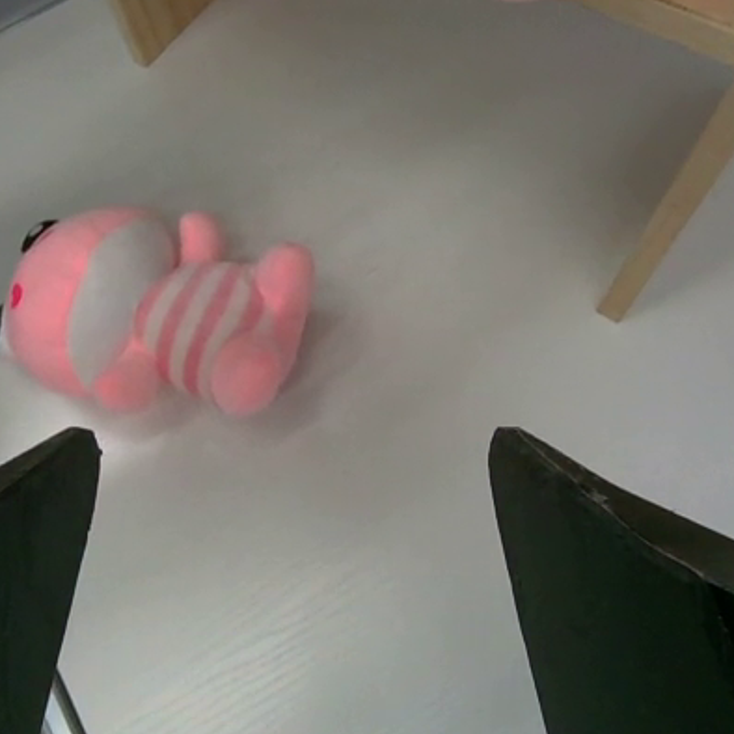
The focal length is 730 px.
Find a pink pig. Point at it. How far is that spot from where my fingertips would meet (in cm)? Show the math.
Where the fingertips would meet: at (292, 442), depth ≈ 14.9 cm
Pink pig: at (114, 313), depth ≈ 39.0 cm
Ahead = object depth − fingertip depth = 39.0 − 14.9 = 24.1 cm
Right of the fingertips ≈ -10.1 cm
Down from the fingertips ≈ -3.6 cm
Straight-line distance = √(ahead² + right² + down²) = √(24.1² + (-10.1)² + (-3.6)²) = 26.4 cm
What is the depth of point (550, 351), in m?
0.432
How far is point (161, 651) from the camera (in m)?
0.388
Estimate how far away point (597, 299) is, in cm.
44.2
